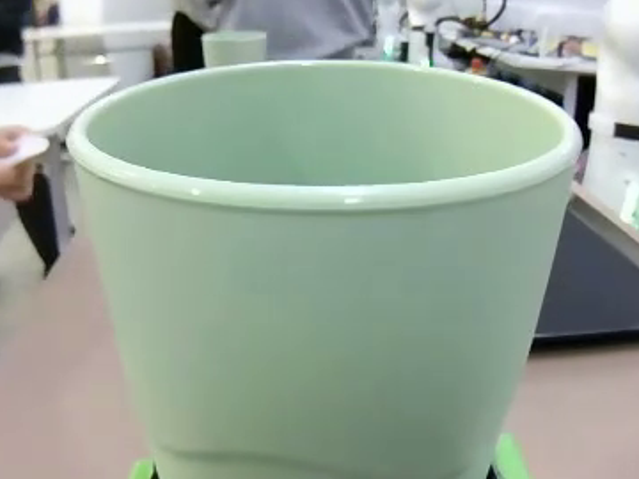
**Question:** So how far away from us is the spot at <268, 368> in this picture, in centimeters? Roughly is fine. Format: JSON
**Answer:** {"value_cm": 8}

**Question:** How far from the spot at <574, 22> is the spot at <327, 337>, in centimeters? Roughly is fine. Format: JSON
**Answer:** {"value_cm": 253}

**Question:** What distance is the spot at <558, 368> from the camera at, in centimeters? Roughly is fine. Format: JSON
**Answer:** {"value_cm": 42}

**Question:** Which of the spot at <455, 116> and the spot at <215, 458> is the camera farther from? Format: JSON
**Answer:** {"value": "spot at <455, 116>"}

**Question:** What depth would a depth sensor at the camera report for the spot at <574, 22>, in centimeters? Roughly is fine. Format: JSON
**Answer:** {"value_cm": 225}

**Question:** Length of the straight line joining the spot at <455, 116> and the spot at <558, 368>, in centimeters? Roughly is fine. Format: JSON
**Answer:** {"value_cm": 35}

